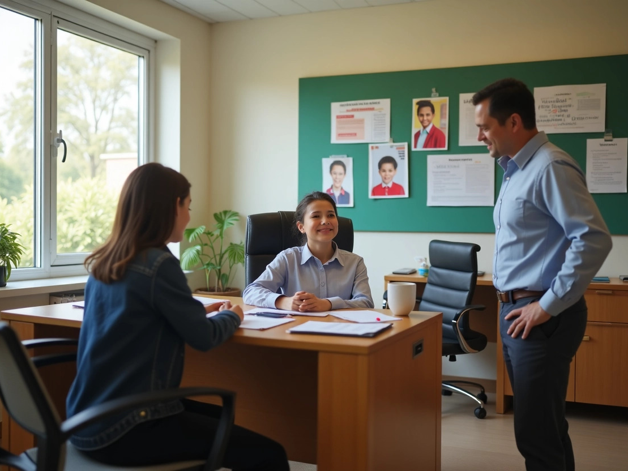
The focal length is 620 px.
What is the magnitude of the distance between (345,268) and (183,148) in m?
2.45

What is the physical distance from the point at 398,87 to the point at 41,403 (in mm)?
3547

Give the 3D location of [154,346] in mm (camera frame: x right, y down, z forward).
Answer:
(-413, 286, 1608)

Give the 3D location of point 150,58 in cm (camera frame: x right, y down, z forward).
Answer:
(-123, -133, 467)

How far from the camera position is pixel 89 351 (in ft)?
5.26

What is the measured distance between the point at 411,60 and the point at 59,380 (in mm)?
3168

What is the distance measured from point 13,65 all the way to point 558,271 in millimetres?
3247

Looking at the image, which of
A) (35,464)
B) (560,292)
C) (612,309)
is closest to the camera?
(35,464)

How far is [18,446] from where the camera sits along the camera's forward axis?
2159 millimetres

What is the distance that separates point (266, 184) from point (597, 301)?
98.2 inches

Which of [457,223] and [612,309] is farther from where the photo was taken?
[457,223]

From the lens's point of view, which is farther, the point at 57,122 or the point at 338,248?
the point at 57,122

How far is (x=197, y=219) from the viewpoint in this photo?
4892 millimetres

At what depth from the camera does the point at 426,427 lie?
211cm

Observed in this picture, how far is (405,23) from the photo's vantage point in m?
4.37

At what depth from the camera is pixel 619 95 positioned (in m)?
3.85

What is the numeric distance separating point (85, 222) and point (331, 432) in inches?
121

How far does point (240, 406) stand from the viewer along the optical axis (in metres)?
2.43

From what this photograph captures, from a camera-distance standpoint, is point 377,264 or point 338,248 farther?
point 377,264

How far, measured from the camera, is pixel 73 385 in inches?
64.8

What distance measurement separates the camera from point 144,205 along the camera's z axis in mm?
1659

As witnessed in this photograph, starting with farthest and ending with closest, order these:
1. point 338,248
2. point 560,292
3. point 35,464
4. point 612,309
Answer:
point 612,309 > point 338,248 > point 560,292 > point 35,464

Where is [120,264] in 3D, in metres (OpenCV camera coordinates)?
(-0.50, 0.07, 1.59)
